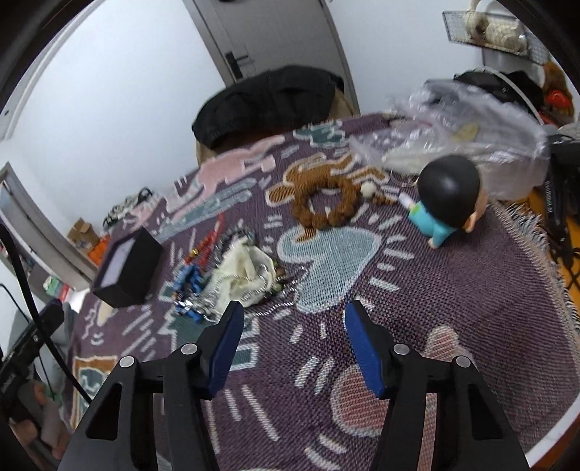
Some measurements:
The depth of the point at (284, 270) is 23.0 cm.
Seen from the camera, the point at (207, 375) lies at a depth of 6.5 cm.
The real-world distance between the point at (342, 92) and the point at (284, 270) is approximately 71.8 cm.
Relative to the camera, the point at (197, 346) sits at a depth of 7.4 cm.
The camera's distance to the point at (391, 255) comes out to 20.1 cm.
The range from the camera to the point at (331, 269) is 21.5 cm.
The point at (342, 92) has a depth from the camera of 62.7 cm.
